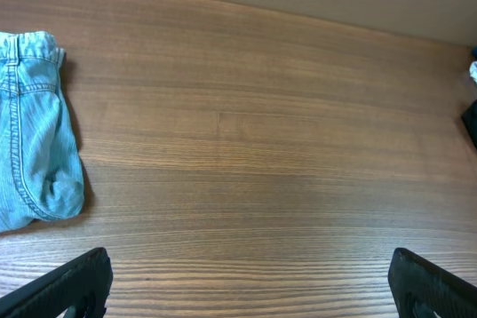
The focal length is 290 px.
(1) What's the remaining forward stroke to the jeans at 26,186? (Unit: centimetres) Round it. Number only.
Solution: 18
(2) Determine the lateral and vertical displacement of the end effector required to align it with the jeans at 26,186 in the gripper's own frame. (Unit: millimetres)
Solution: left 229 / down 78
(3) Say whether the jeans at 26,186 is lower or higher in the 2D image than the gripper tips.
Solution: higher
